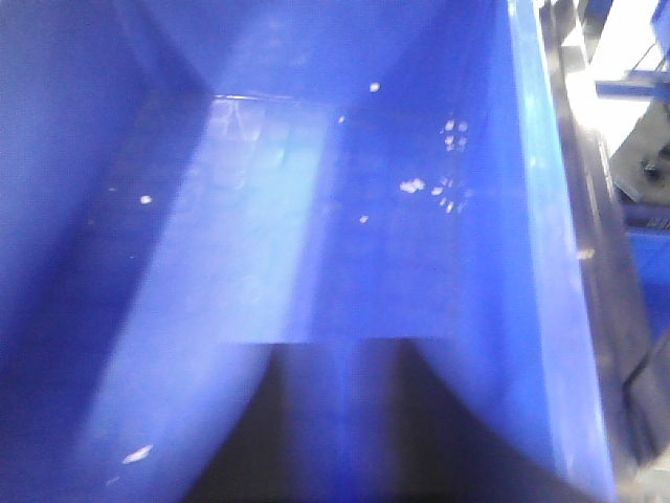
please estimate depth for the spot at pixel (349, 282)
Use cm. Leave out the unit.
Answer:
39.3
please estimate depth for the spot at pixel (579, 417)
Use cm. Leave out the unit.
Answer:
17.0
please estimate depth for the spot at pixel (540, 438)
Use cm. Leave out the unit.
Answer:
18.0
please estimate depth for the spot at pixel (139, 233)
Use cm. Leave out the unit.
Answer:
42.1
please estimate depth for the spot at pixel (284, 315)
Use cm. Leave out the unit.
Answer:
37.7
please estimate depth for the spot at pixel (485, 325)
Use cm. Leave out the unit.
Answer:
30.6
